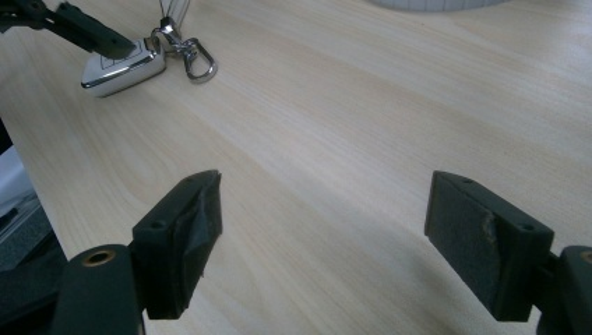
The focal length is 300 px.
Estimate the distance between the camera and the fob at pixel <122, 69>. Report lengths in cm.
22.0 cm
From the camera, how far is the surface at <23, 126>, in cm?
24.9 cm
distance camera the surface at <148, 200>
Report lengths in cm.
17.8 cm
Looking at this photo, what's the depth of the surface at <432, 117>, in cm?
15.2 cm
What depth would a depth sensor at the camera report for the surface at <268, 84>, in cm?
19.3 cm
